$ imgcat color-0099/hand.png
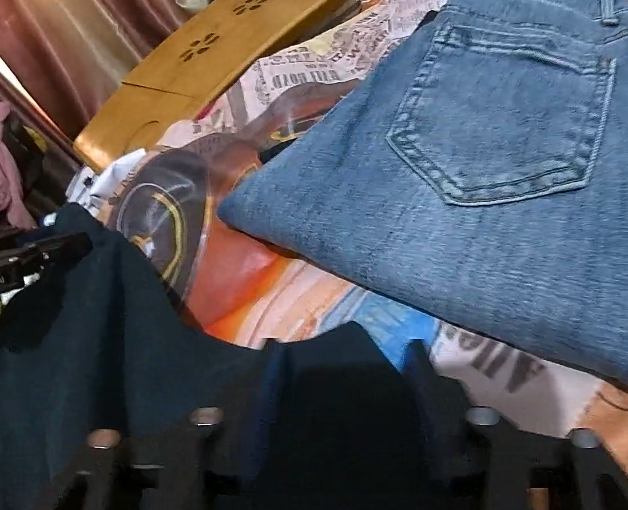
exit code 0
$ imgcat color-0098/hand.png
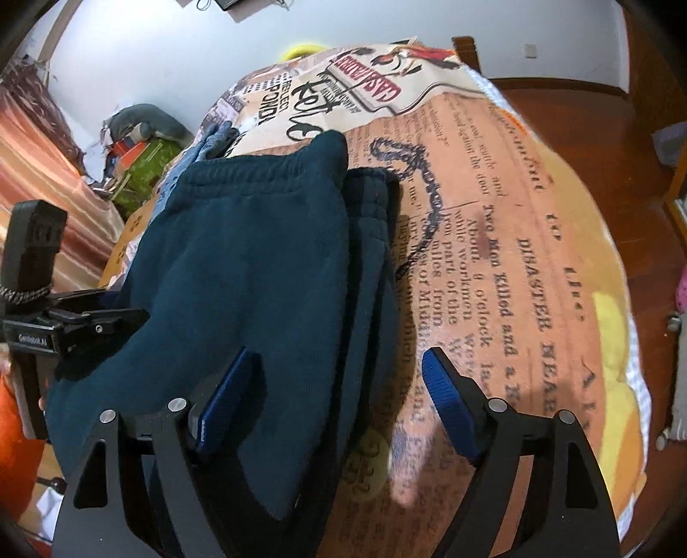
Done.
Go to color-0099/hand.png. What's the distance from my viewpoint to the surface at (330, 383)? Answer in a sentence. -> In camera coordinates, the surface at (330, 383) has a depth of 11.7 cm.
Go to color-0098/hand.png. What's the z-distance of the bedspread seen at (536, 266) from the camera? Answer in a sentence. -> From where the picture was taken, the bedspread seen at (536, 266) is about 12.7 cm away.
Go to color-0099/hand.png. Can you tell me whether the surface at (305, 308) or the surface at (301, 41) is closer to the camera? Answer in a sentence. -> Measured from the camera, the closer of the surface at (305, 308) and the surface at (301, 41) is the surface at (305, 308).
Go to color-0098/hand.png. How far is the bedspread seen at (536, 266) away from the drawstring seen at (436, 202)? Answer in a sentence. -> Going straight from the bedspread seen at (536, 266) to the drawstring seen at (436, 202) covers 8.3 cm.
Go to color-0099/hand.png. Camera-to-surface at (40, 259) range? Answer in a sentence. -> The picture puts the surface at (40, 259) at a depth of 18.9 cm.
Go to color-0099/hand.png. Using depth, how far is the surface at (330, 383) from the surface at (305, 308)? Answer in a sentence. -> The 3D distance between the surface at (330, 383) and the surface at (305, 308) comes to 5.2 cm.
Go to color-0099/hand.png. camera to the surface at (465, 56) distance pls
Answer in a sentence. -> From the look of it, the surface at (465, 56) is 17.1 cm from the camera.
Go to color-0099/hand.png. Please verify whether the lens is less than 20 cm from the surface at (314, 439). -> Yes
